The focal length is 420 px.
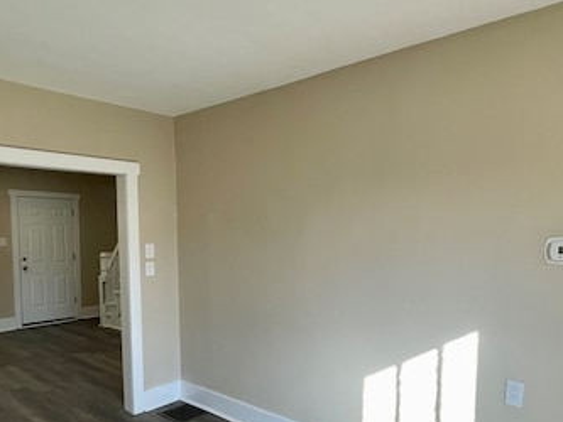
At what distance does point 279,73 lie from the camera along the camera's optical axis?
2.92 m

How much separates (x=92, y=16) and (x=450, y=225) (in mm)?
2048

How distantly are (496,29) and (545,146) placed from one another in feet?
2.10

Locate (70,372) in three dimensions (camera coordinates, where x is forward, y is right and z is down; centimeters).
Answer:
(472, -232, 185)

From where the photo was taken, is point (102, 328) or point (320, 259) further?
point (102, 328)

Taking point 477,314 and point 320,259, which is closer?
point 477,314

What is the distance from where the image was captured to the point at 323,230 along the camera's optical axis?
9.26ft

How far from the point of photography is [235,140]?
3.46m

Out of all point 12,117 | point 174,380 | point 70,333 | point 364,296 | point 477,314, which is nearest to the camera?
point 477,314

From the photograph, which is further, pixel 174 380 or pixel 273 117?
pixel 174 380

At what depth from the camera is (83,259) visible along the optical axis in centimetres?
764

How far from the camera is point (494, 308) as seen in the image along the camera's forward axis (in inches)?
78.5

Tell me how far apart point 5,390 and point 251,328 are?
2.74 metres

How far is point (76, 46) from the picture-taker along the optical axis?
8.54 feet

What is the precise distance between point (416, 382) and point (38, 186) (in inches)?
270

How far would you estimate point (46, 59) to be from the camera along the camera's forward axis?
281 cm

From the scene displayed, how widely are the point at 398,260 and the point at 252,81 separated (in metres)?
1.61

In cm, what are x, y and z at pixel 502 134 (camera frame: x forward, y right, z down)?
(205, 111, -36)

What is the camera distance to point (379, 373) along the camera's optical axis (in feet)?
8.04

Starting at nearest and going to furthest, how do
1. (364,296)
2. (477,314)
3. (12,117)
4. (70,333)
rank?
(477,314), (364,296), (12,117), (70,333)

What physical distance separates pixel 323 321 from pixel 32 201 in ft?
20.0

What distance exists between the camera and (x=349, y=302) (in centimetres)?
264

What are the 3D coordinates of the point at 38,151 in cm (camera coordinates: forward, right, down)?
(327, -170, -38)
